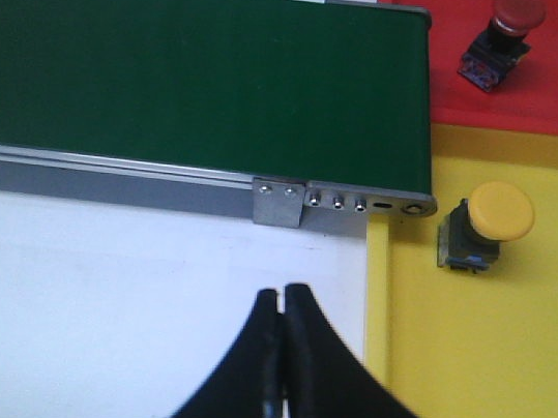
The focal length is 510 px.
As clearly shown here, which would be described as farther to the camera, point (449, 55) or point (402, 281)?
point (449, 55)

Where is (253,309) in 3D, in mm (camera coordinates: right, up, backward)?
(-5, -20, -102)

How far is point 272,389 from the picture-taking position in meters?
0.08

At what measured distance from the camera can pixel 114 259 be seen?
1.173 ft

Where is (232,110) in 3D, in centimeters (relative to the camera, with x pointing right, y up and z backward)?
(-3.0, 6.5, -33.0)

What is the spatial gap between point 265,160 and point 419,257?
13.6cm

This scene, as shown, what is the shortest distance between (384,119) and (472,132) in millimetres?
91

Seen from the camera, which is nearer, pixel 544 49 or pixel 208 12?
pixel 208 12

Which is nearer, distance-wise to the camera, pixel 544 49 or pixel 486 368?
pixel 486 368

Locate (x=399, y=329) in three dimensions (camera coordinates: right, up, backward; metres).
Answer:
(0.080, -0.080, -0.344)

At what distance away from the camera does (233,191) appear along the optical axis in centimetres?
38.4

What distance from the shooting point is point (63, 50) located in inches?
13.52

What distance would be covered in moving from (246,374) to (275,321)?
1.8cm

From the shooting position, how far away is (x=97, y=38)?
349 millimetres

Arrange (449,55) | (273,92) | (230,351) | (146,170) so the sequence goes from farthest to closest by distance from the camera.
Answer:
(449,55), (273,92), (146,170), (230,351)

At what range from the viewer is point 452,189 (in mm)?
390

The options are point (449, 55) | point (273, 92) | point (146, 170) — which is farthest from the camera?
point (449, 55)

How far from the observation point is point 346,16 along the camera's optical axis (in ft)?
1.20

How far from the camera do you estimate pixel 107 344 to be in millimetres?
334

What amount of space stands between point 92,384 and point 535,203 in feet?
1.10

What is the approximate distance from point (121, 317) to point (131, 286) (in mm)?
21

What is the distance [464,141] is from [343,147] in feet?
0.40

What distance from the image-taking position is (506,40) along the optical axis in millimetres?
380
